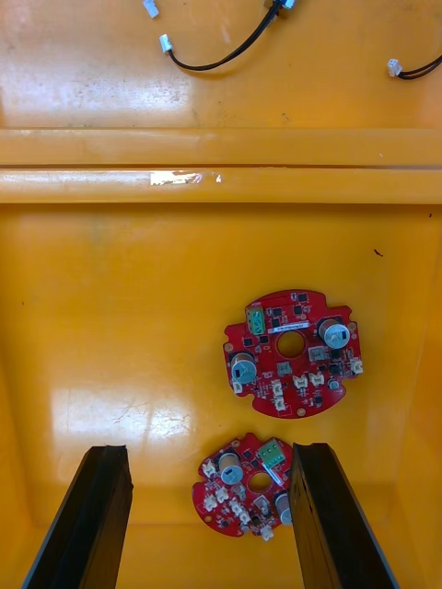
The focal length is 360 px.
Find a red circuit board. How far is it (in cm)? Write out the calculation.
Location: (306, 314)
Edge pixels: (226, 363), (359, 344)
Apparent span = √((359 - 226)² + (363 - 344)²) = 134 px
Actual span ≈ 9.2 cm
Depth = focal length · actual span / apparent span = 360 · 9.2 / 134 = 24.7 cm
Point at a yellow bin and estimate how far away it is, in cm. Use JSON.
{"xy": [129, 215], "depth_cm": 22.8}
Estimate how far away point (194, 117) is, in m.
0.211
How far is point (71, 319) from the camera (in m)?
0.249
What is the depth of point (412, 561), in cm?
27.1
